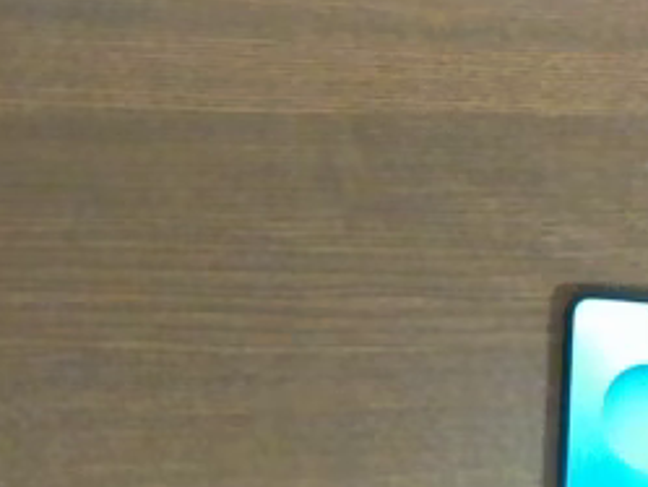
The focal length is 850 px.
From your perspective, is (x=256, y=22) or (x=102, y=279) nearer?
(x=102, y=279)

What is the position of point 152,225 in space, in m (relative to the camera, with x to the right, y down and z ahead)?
(-0.072, -0.007, 0.364)

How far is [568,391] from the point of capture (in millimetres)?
358

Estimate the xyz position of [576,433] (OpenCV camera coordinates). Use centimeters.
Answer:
(10.8, 8.1, 35.3)

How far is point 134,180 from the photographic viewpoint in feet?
1.202

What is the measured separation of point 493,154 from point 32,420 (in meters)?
0.226

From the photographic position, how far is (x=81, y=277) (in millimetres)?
358

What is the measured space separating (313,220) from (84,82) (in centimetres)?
11.5

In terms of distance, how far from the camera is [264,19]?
15.09 inches

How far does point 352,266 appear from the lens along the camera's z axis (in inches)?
14.45

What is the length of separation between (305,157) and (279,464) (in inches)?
5.19

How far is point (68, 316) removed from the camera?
1.164ft

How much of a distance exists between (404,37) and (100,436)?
0.218m

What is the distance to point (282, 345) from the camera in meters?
0.359

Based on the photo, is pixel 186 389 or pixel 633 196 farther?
pixel 633 196

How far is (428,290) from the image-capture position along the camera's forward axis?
0.368 meters

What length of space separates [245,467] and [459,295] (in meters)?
0.117

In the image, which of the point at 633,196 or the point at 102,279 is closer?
the point at 102,279

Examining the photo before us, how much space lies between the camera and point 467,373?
1.189 ft

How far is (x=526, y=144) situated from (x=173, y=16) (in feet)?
0.551

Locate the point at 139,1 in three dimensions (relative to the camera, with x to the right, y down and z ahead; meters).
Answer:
(-0.081, -0.106, 0.381)
